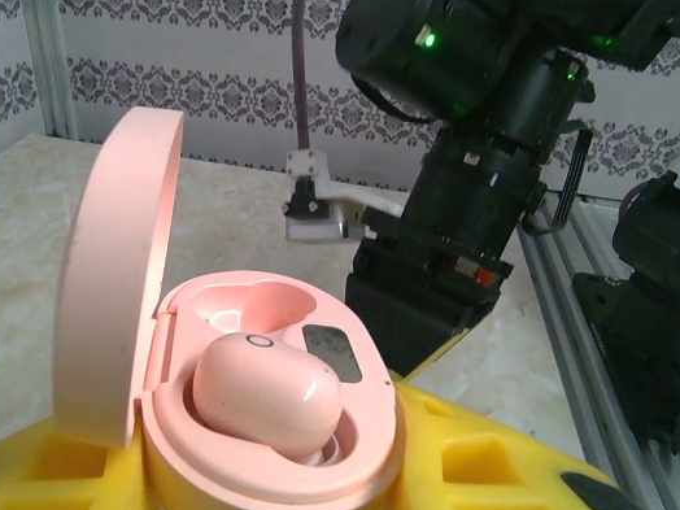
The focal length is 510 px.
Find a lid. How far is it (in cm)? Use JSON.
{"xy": [118, 238], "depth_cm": 6.6}
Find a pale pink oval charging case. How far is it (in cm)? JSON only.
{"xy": [127, 349], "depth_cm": 6.5}
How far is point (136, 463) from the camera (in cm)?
6.8
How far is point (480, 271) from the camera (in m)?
0.233
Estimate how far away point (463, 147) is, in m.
0.256
